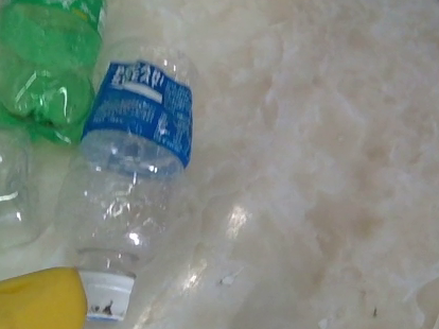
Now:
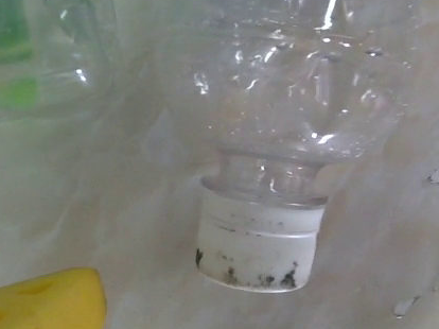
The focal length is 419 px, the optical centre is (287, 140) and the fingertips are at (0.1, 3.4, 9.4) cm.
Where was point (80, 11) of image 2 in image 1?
[22, 192]
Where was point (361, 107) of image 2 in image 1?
[145, 226]
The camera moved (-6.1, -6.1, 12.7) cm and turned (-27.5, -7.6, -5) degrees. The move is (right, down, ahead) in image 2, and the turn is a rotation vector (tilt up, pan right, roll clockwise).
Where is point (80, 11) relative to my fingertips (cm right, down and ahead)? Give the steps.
Same point in image 1: (22, 192)
Lens distortion: small
Corrected for the turn = (22, 192) rotated by (27.5, 7.6, 5) degrees = (85, -34)
Shift in y = -34 - 11 = -45 px
Pixels from centre = -34 - 140 = -174 px
Depth = (focal length * move down - pixels from centre * move ahead) / shift = (419 * (-6.1) - (-174) * 12.7) / (-45) = (-2555.9 - (-2209.8)) / (-45) = -346.1 / (-45) = 7.7 cm
Right of the camera = (x - centre x) * depth / focal length = (80 - 287) * 7.7 / 419 = -3.8 cm
Down from the camera = (y - centre y) * depth / focal length = (11 - 140) * 7.7 / 419 = -2.4 cm
Offset = (right, down, depth) - fingertips = (-3.8, -2.4, 7.7) - (0.1, 3.4, 9.4) = (-3.9, -5.8, -1.7) cm
Between the fingers? no
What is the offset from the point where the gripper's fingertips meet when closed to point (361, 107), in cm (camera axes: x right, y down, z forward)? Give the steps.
Same point in image 1: (145, 226)
Lens distortion: small
Corrected for the turn = (145, 226) rotated by (27.5, 7.6, 5) degrees = (205, 11)
Shift in x = 205 - 361 = -156 px
Pixels from centre = 205 - 287 = -82 px
Depth = (focal length * move right - pixels from centre * move ahead) / shift = (419 * (-6.1) - (-82) * 12.7) / (-156) = (-2555.9 - (-1041.4)) / (-156) = -1514.5 / (-156) = 9.7 cm
Right of the camera = (x - centre x) * depth / focal length = (361 - 287) * 9.7 / 419 = 1.7 cm
Down from the camera = (y - centre y) * depth / focal length = (107 - 140) * 9.7 / 419 = -0.8 cm
Offset = (right, down, depth) - fingertips = (1.7, -0.8, 9.7) - (0.1, 3.4, 9.4) = (1.6, -4.2, 0.3) cm
Between the fingers? no
